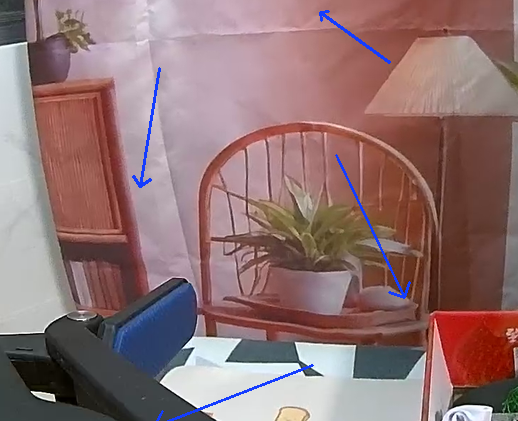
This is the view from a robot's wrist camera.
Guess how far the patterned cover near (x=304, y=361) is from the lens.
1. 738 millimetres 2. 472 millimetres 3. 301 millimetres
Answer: 1
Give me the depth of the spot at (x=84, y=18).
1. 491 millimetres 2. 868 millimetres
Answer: 2
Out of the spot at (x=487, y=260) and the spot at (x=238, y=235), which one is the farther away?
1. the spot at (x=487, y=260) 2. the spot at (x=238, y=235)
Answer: 2
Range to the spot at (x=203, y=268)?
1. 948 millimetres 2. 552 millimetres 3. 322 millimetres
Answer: 1
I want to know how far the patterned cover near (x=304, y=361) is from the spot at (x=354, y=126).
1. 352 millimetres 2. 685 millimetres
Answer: 1
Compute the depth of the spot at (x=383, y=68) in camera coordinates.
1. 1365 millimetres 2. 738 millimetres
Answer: 2
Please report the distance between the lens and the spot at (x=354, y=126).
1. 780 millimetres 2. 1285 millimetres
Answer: 1
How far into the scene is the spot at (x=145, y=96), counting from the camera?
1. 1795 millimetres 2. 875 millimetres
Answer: 2
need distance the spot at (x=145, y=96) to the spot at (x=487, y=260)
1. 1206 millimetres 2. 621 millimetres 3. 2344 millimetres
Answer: 2
